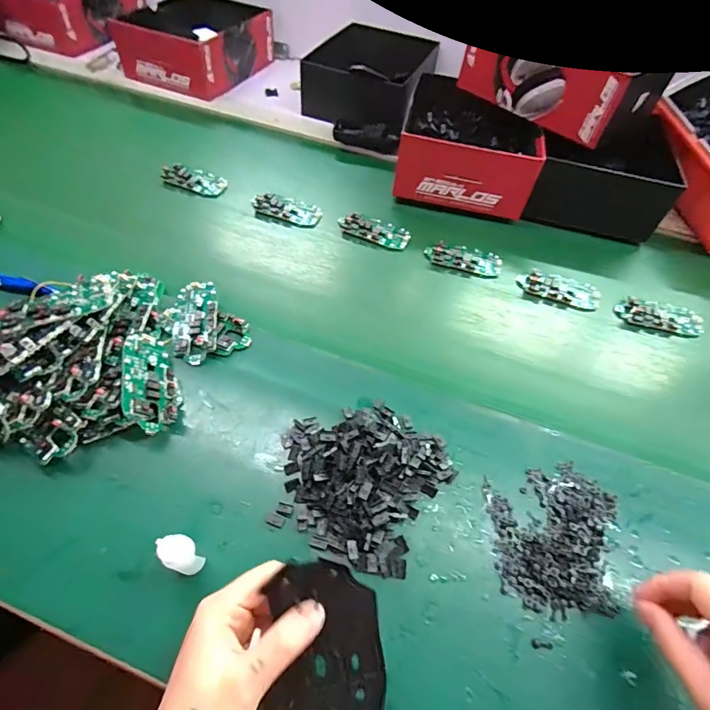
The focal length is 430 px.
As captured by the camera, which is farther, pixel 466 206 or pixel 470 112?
pixel 470 112

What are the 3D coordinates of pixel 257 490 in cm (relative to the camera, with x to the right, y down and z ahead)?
(-8.4, 11.6, 36.8)

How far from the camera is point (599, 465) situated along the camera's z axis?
1.310ft

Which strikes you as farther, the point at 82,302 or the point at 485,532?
the point at 82,302

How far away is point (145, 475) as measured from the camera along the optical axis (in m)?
0.372

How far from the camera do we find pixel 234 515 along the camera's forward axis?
0.357m

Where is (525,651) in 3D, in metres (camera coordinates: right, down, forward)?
(0.125, 0.218, 0.314)

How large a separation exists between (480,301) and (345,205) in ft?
0.804

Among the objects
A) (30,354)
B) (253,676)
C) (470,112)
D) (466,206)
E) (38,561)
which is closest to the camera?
(253,676)

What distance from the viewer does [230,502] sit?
362mm

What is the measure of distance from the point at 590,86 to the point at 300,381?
51.3cm

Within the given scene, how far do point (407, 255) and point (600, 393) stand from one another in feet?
0.924

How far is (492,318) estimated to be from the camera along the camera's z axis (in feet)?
1.657

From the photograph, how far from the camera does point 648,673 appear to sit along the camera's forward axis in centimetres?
30.9

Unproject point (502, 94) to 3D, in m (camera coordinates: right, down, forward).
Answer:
(0.214, -0.378, 0.620)

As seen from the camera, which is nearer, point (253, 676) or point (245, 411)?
point (253, 676)

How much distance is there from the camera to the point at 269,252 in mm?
545

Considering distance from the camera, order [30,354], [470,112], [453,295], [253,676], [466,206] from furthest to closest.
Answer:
[470,112] > [466,206] > [453,295] > [30,354] > [253,676]

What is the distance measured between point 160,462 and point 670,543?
44.4 cm

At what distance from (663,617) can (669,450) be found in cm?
19.3

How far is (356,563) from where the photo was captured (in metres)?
0.336

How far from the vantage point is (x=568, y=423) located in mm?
432

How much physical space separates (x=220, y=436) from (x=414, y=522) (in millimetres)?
189
